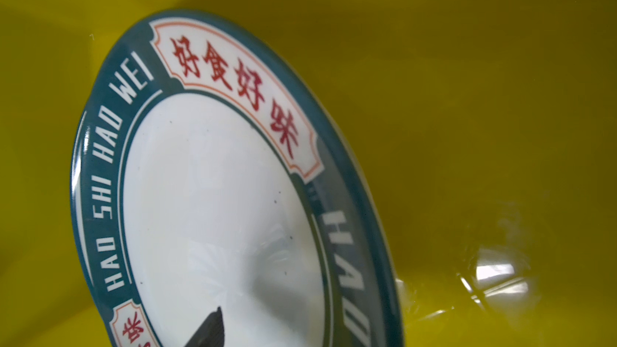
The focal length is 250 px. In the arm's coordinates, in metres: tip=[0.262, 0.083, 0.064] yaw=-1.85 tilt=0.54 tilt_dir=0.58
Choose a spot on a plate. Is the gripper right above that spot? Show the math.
Plate: at (222, 207)
Where the gripper would land: (291, 316)
Offset right in the picture: about -0.036 m
Offset up in the picture: about 0.038 m
Picture right, in the arm's axes = (cos(yaw), sin(yaw)) = (cos(-1.85), sin(-1.85)) = (-0.276, -0.961)
Picture up, in the arm's axes = (-sin(yaw), cos(yaw)) = (0.961, -0.276)
Move = offset right * picture right + offset up * picture up = -0.036 * (-0.276, -0.961) + 0.038 * (0.961, -0.276) = (0.046, 0.024) m
New position = tip + move = (0.262, 0.083) + (0.046, 0.024) = (0.308, 0.107) m
Distance to move = sqrt(0.046^2 + 0.024^2) = 0.052 m
Lined up (within 0.02 m)? 0.052 >= 0.02, so no
